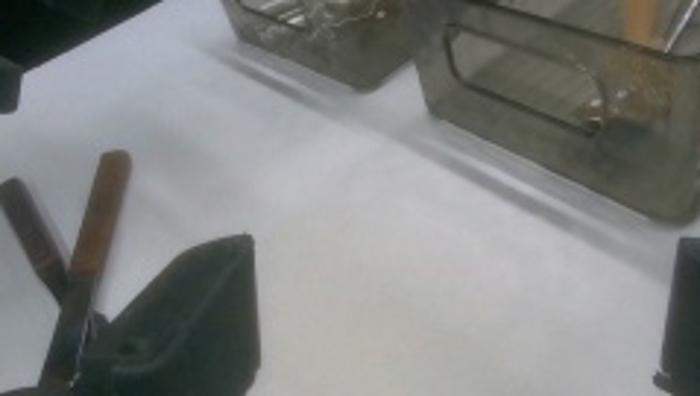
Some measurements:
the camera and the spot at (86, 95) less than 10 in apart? nope
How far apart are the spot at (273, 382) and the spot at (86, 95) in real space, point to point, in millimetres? Just about 303 mm.
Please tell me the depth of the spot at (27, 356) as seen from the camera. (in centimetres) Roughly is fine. 29 cm or so.
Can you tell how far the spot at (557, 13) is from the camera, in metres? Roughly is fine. The depth is 0.37 m.
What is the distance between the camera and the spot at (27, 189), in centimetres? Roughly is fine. Its depth is about 39 cm.
